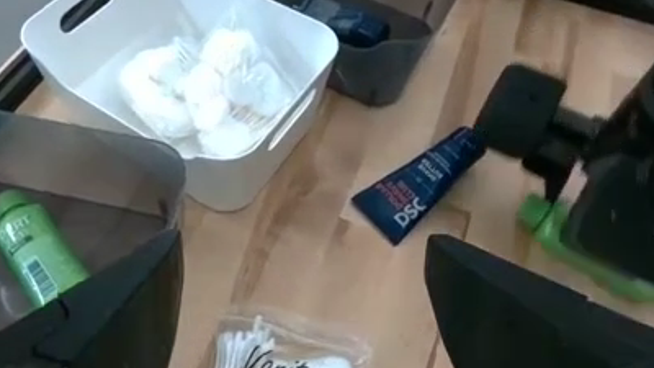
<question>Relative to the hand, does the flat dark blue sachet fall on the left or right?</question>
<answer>Right</answer>
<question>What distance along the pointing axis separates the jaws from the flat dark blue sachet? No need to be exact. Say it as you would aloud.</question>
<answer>Twenty-six centimetres</answer>
